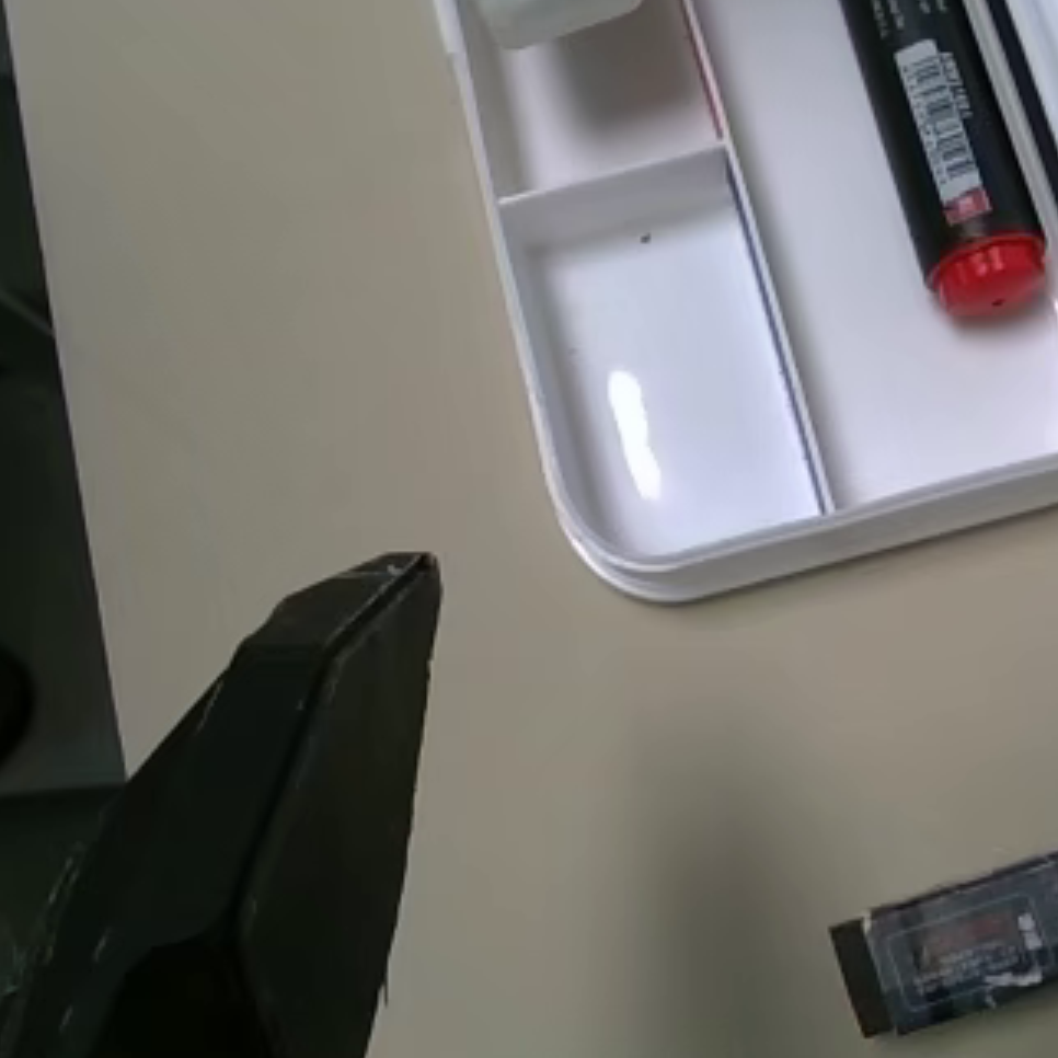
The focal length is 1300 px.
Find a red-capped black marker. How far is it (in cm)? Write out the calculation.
Position in the image: (974, 221)
Edge pixels: (854, 35), (960, 2)
Size in the image = √((960 - 854)² + (35 - 2)²) = 111 px
Real size ≈ 1.7 cm
Distance from the camera = focal length × real size / size in the image = 1300 × 1.7 / 111 = 19.9 cm
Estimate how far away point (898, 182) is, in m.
0.20
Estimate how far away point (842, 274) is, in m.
0.20
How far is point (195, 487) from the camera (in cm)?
20.0
